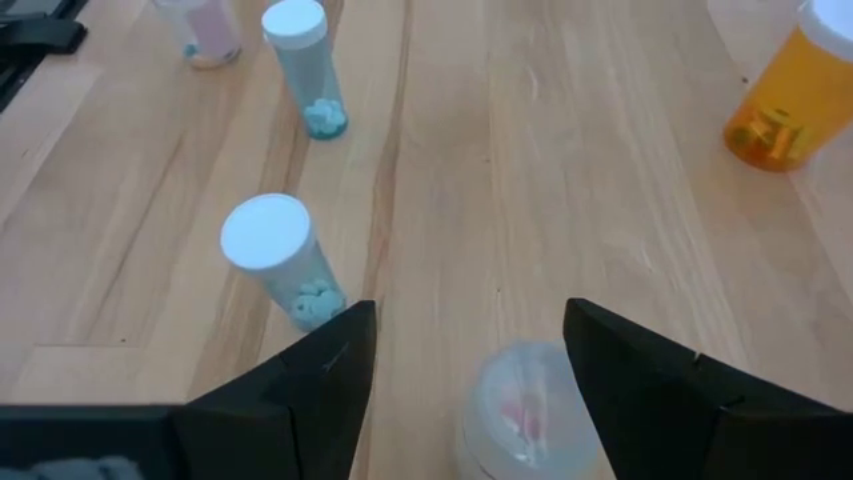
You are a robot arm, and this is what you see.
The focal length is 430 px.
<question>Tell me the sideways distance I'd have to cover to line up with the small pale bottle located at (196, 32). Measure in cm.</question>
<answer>Roughly 14.1 cm to the left for the small pale bottle located at (196, 32).</answer>
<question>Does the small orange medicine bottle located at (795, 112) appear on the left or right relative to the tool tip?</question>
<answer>Right, I think.</answer>
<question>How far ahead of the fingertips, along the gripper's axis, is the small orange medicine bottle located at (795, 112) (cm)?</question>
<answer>9.3 cm more.</answer>
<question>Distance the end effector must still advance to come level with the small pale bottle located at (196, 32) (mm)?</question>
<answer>About 170 mm.</answer>
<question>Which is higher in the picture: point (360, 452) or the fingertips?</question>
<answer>In the picture, the fingertips appear higher than point (360, 452).</answer>
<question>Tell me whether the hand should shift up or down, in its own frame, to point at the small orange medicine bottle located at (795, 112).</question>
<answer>To aim directly at the small orange medicine bottle located at (795, 112), the end effector must shift, in its own frame, up.</answer>
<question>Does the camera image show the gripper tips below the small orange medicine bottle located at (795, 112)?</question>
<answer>Yes.</answer>
